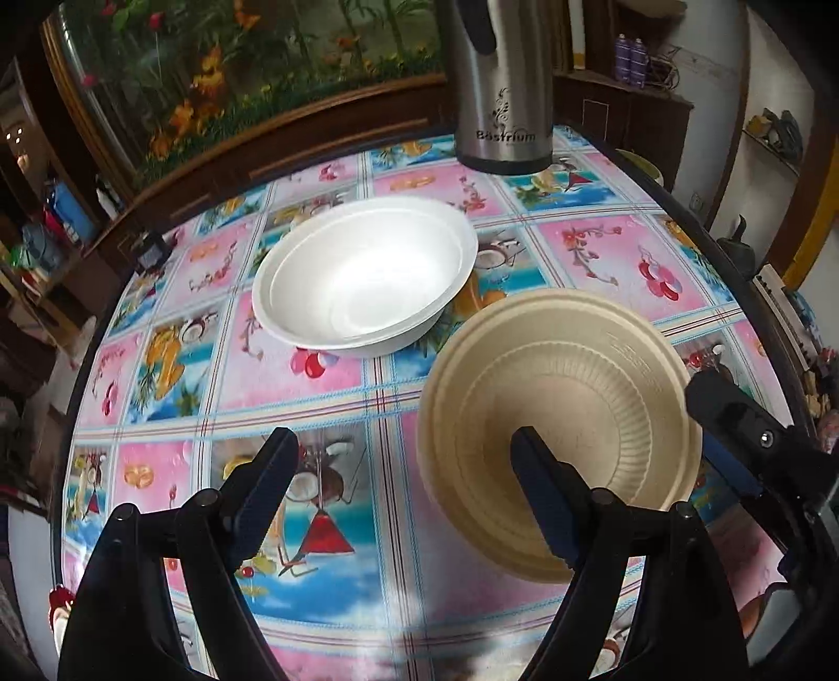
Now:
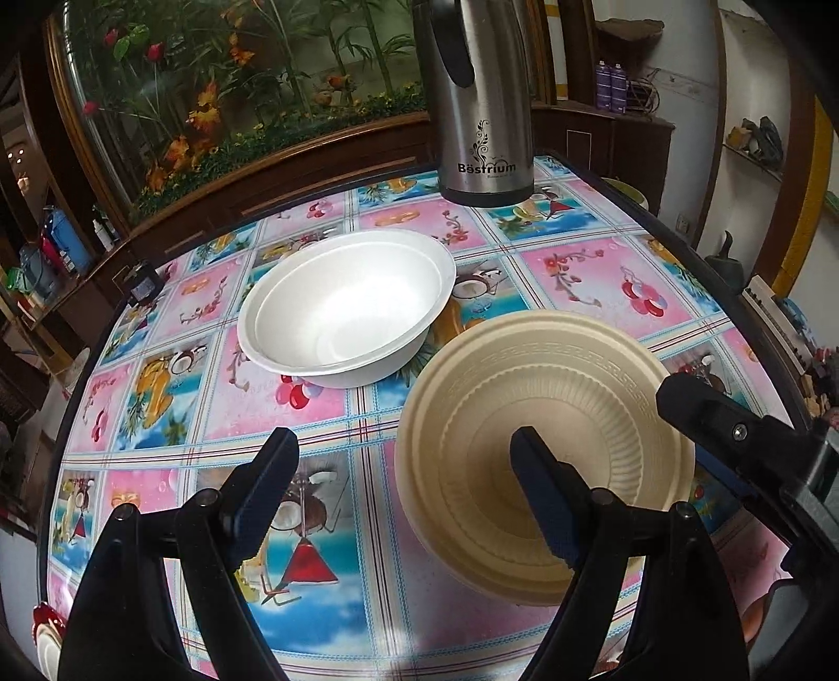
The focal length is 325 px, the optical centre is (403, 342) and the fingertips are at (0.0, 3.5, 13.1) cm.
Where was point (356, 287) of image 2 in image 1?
[371, 255]
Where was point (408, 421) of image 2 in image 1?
[429, 399]
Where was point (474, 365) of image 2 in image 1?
[493, 341]
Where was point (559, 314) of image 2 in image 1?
[578, 293]
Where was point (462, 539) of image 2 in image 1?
[477, 513]
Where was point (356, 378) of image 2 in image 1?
[373, 349]
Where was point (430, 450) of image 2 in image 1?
[449, 425]
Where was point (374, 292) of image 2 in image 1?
[389, 260]
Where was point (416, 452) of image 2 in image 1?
[436, 429]
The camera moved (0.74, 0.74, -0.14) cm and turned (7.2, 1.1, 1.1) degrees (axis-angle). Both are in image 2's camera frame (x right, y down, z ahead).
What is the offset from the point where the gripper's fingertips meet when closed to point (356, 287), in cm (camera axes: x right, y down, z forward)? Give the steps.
Match in image 1: (371, 255)
Lens distortion: too large to triangulate
Depth by eye ≈ 26.3 cm
Right of the camera = (x − centre x) × depth ÷ focal length = (356 − 403) × 26.3 ÷ 325 = -3.8 cm
Down from the camera = (y − centre y) × depth ÷ focal length = (287 − 342) × 26.3 ÷ 325 = -4.5 cm
From the fingertips = (right, down, depth) − fingertips = (-3.8, -4.5, 26.3) − (0.0, 3.5, 13.1) = (-3.8, -8.0, 13.2) cm
If I closed now, would that point be between the fingertips? no
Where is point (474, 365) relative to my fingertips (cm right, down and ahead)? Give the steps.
Match in image 1: (493, 341)
Lens distortion: small
Corrected for the turn = (493, 341) rotated by (-7.2, -1.1, -1.1) degrees = (487, 380)
Parallax in y = 380 − 365 = 15 px
Pixels from centre = 380 − 342 = 38 px
Depth = (focal length × move down − pixels from centre × move ahead) ÷ parallax = (325 × 0.74 − 38 × (-0.14)) ÷ 15 = (240.5 − (-5.32)) ÷ 15 = 245.82 ÷ 15 = 16.4 cm
Right of the camera = (x − centre x) × depth ÷ focal length = (474 − 403) × 16.4 ÷ 325 = 3.6 cm
Down from the camera = (y − centre y) × depth ÷ focal length = (365 − 342) × 16.4 ÷ 325 = 1.2 cm
From the fingertips = (right, down, depth) − fingertips = (3.6, 1.2, 16.4) − (0.0, 3.5, 13.1) = (3.6, -2.3, 3.3) cm
If I closed now, would that point be between the fingertips? no
